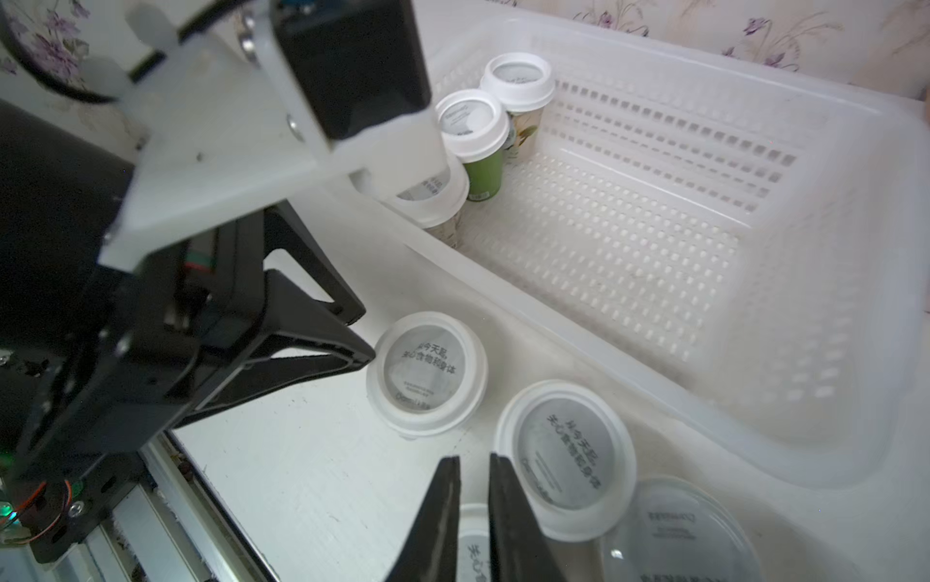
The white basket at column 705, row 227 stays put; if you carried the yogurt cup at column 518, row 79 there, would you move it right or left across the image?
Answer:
right
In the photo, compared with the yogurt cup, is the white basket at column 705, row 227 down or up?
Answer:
down
